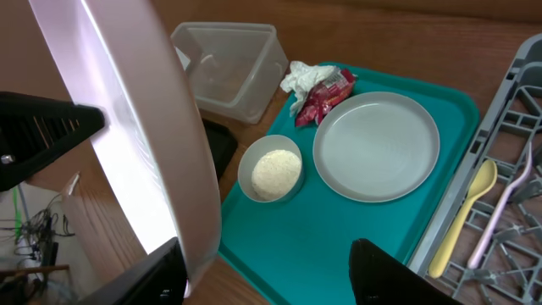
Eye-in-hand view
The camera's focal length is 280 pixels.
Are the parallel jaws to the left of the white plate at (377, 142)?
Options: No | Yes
Yes
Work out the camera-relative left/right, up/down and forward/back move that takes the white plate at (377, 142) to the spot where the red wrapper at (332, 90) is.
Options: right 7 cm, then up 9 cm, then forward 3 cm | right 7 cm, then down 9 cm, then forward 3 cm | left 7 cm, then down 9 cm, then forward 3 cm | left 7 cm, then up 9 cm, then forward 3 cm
left 7 cm, then up 9 cm, then forward 3 cm
